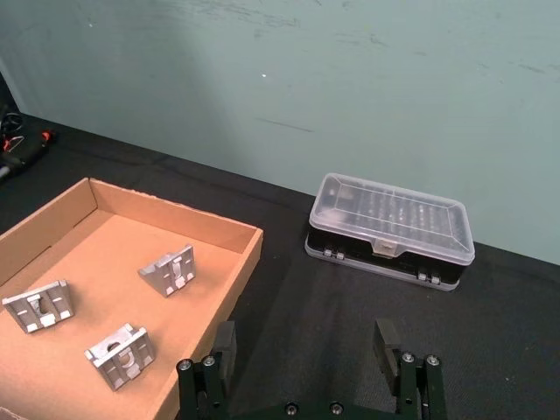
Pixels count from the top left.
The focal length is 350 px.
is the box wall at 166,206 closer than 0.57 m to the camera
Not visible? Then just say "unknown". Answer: Yes
